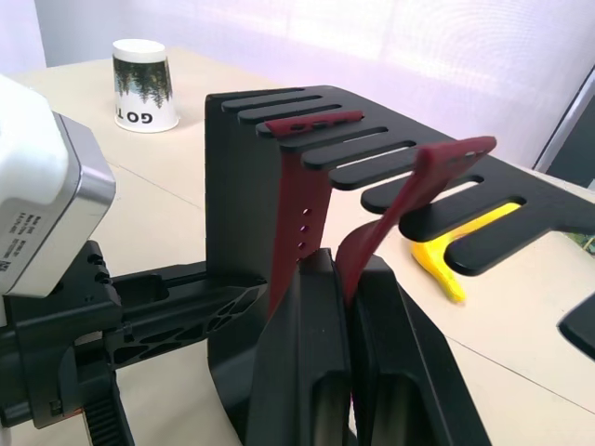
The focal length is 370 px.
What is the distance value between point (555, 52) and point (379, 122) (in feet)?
2.46

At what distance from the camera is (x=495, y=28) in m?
0.67

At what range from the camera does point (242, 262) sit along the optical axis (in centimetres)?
14.6

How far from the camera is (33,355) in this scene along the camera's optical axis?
0.10 m

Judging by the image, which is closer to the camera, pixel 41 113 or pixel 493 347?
pixel 41 113

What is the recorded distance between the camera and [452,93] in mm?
748

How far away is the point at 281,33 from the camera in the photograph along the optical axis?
84.7 cm

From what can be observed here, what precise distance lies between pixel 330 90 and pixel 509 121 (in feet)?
2.46

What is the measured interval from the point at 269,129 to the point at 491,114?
782 millimetres

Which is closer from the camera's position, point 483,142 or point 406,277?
point 483,142

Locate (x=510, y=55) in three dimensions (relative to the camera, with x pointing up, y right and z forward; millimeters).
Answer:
(307, 399, 676)

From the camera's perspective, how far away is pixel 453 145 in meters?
0.06

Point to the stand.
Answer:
[244,177]

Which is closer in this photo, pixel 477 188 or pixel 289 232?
pixel 477 188

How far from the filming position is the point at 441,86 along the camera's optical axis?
751mm

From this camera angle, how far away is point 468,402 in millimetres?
58

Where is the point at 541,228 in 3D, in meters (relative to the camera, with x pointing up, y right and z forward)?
(-0.002, 0.048, 0.071)

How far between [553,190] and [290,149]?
61 millimetres
